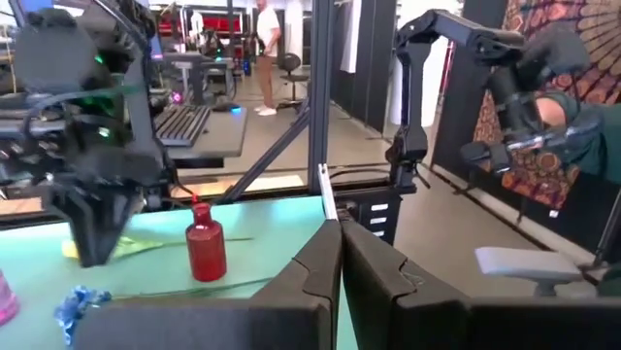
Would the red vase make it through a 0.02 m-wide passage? no
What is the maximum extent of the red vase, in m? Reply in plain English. My estimate is 0.131 m.
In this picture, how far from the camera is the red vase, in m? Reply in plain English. Around 0.498 m.
